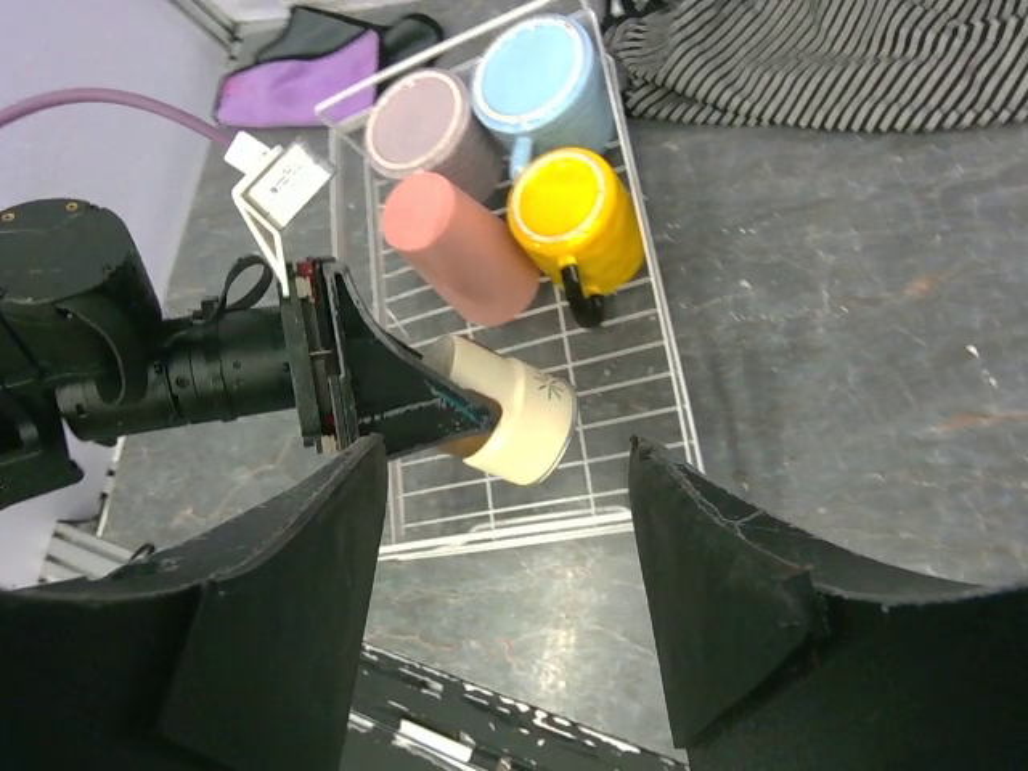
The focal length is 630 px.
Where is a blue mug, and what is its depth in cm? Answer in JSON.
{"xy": [540, 97], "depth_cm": 46.6}
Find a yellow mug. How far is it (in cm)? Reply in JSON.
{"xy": [572, 220], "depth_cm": 43.1}
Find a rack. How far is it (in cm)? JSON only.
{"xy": [447, 509], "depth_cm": 57.1}
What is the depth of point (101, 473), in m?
0.839
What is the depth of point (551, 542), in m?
0.525
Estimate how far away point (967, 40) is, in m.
0.455
